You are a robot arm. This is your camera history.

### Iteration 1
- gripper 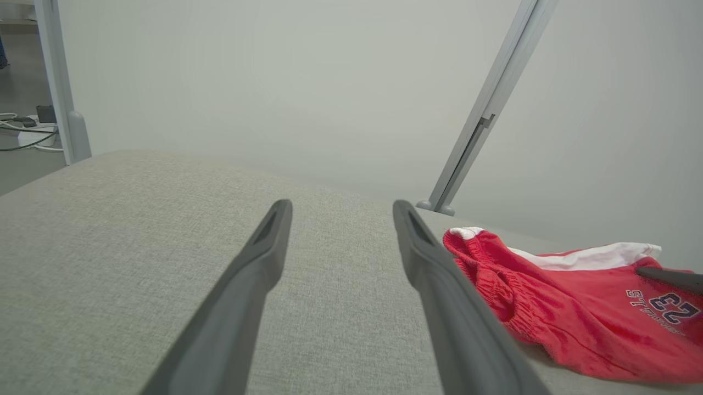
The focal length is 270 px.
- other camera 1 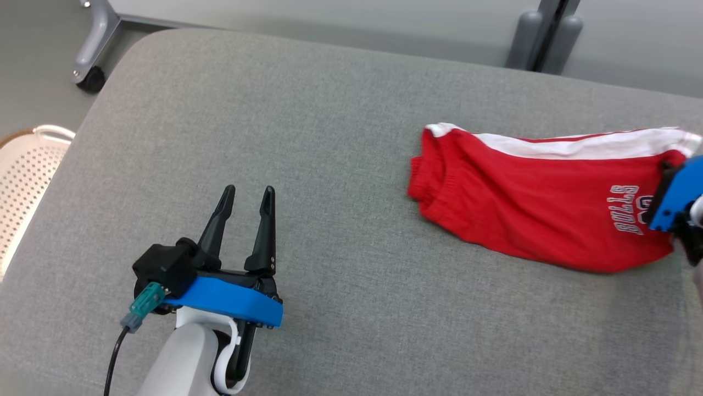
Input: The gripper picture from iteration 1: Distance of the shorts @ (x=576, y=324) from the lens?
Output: The shorts @ (x=576, y=324) sits about 0.231 metres away.

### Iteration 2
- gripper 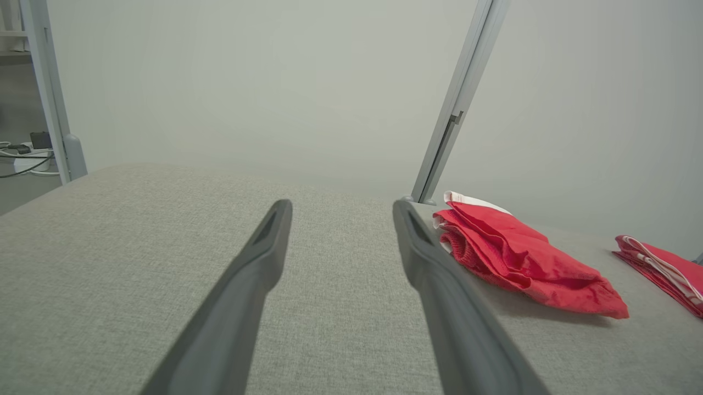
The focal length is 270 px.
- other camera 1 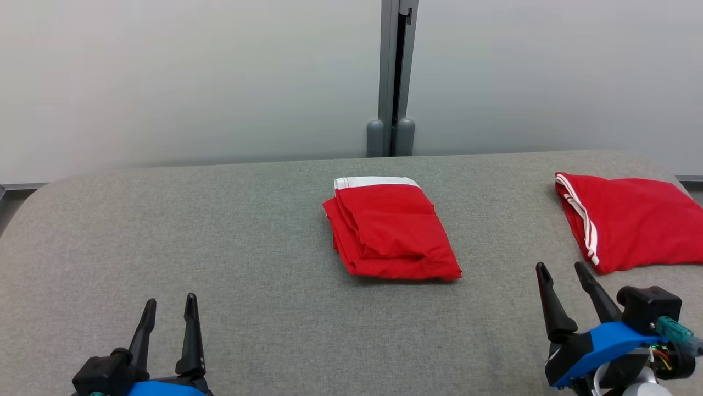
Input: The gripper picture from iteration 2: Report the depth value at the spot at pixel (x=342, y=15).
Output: It's roughly 0.598 metres from the lens.
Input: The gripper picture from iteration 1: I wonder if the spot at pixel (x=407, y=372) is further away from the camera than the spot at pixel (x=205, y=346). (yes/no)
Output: yes
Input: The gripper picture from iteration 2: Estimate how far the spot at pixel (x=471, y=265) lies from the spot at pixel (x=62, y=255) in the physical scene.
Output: Straight line: 0.405 metres.
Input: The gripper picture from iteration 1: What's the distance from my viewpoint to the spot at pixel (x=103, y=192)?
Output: The camera is 0.286 metres from the spot at pixel (x=103, y=192).
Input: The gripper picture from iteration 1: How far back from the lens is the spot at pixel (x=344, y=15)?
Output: Around 0.554 metres.
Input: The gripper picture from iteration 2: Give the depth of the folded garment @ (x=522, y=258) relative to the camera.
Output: I'd estimate 0.273 metres.
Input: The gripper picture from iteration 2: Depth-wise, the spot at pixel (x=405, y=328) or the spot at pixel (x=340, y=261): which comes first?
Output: Closer: the spot at pixel (x=405, y=328)
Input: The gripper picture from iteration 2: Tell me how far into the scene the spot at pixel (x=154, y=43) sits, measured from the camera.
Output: The depth is 0.624 metres.
